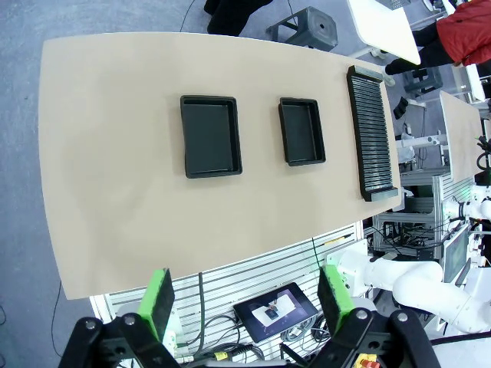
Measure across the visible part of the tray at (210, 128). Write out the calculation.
Real size ≈ 13.1 cm
Edges: (184, 137), (238, 133)
Apparent size = sqrt((238 - 184)^2 + (137 - 133)^2) = 54 px
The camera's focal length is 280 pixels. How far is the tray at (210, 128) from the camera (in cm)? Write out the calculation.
Depth = focal length * real size / apparent size = 280 * 13.1 / 54 = 67.9 cm
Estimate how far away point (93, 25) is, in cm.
121.8
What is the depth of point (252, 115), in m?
0.71
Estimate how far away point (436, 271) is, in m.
0.72
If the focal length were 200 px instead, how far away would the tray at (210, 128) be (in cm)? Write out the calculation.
Depth = focal length * real size / apparent size = 200 * 13.1 / 54 = 48.5 cm
